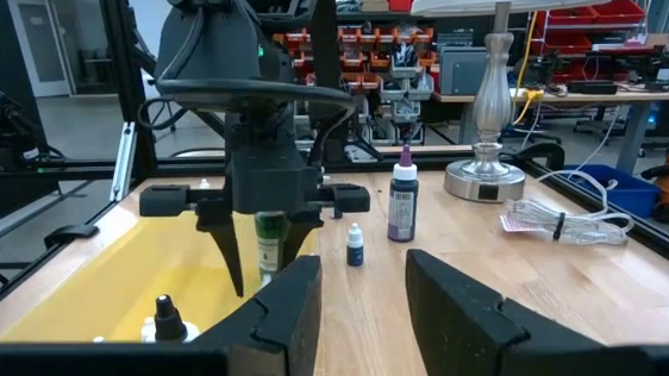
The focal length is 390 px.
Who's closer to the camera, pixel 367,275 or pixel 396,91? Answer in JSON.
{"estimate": "pixel 367,275"}
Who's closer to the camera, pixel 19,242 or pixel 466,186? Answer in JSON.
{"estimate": "pixel 466,186"}
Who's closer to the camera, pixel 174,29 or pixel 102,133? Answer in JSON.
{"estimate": "pixel 174,29"}
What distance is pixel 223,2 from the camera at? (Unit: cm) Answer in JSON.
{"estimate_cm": 22.2}
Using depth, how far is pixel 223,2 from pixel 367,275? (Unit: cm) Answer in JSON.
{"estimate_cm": 29.6}
